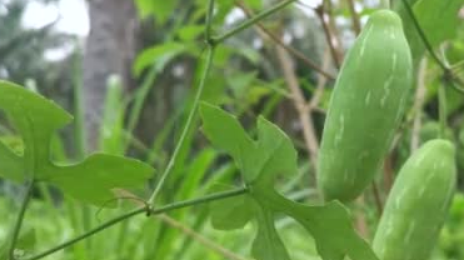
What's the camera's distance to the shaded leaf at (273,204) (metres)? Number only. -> 0.394
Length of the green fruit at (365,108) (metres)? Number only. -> 0.053
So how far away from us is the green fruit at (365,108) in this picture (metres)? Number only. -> 0.360
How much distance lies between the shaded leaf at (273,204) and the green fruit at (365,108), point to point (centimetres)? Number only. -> 5.2
